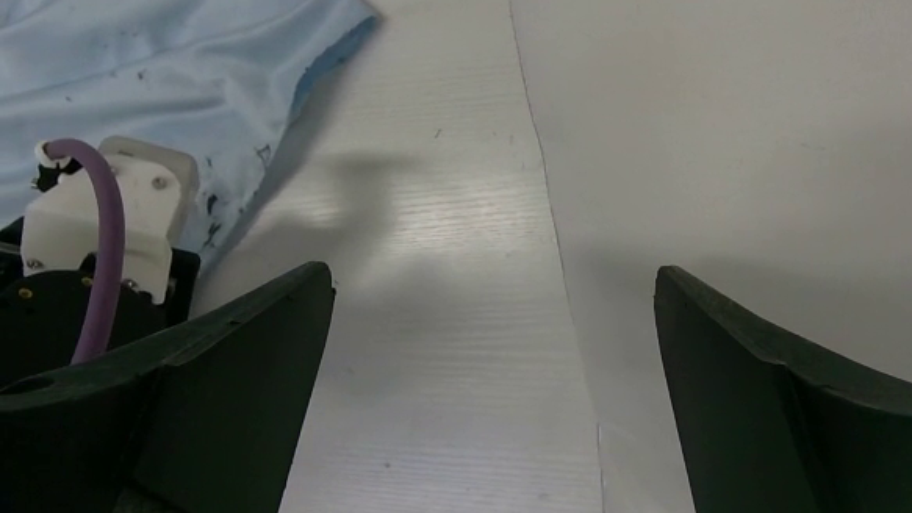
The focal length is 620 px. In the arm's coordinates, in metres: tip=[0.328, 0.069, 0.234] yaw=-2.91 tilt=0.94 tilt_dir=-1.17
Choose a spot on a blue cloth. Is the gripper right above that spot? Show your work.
Blue cloth: pixel (154, 30)
Spot straight below the gripper: (588, 251)
Error right in the image ≈ -0.281 m
Error up in the image ≈ 0.142 m
Image right, in the arm's axes = (cos(yaw), sin(yaw)) = (cos(-2.91), sin(-2.91)) = (-0.973, -0.230)
Image up, in the arm's axes = (-sin(yaw), cos(yaw)) = (0.230, -0.973)
Move = error right · image right + error up · image up = -0.281 · (-0.973, -0.230) + 0.142 · (0.230, -0.973) = (0.306, -0.074) m
New position = tip + move = (0.328, 0.069) + (0.306, -0.074) = (0.634, -0.005) m
Length of the move = √(0.306² + (-0.074)²) = 0.315 m
Lined up (within 0.02 m)? 0.315 ≥ 0.02, so no
